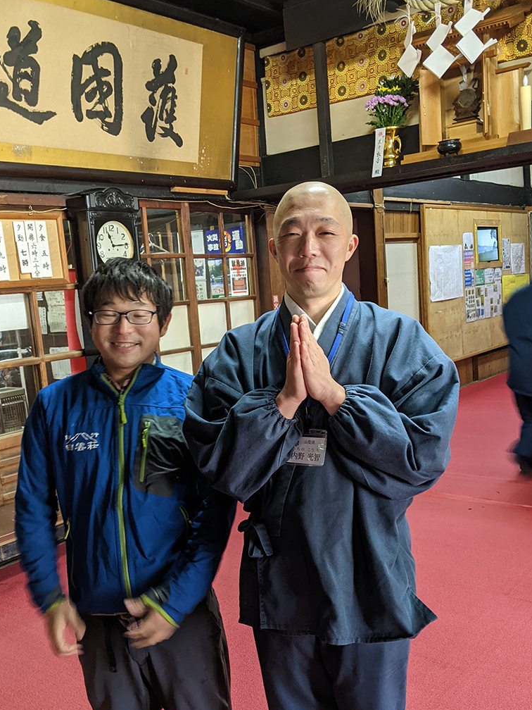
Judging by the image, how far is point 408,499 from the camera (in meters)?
1.35

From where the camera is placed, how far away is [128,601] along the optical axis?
1.41 m

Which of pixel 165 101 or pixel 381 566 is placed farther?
pixel 165 101

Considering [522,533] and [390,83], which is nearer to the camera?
[522,533]

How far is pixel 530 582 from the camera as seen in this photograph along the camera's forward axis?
10.4 feet

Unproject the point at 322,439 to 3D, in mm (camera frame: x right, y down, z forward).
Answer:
(106, 160, 1272)

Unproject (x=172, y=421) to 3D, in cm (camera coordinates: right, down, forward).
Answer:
(-21, 15, 150)

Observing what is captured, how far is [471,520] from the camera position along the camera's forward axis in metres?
4.02

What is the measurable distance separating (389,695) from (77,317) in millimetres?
3452

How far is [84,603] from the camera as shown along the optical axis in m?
1.48

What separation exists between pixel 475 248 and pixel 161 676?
26.7ft

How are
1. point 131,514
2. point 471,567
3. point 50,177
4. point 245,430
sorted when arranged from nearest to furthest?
point 245,430 < point 131,514 < point 471,567 < point 50,177

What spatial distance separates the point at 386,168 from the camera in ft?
15.0

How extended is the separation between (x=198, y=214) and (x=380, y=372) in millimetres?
3959

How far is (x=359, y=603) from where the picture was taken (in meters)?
1.30

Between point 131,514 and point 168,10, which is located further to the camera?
point 168,10

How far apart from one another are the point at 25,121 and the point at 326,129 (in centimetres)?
215

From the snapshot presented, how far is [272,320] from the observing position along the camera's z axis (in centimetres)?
145

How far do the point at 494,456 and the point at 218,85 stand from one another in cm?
343

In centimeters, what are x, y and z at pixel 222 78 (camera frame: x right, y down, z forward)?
(-30, -186, 470)

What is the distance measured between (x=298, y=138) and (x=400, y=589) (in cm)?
446

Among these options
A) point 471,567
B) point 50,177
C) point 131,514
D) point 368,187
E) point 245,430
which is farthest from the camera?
point 368,187

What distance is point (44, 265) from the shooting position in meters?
4.10
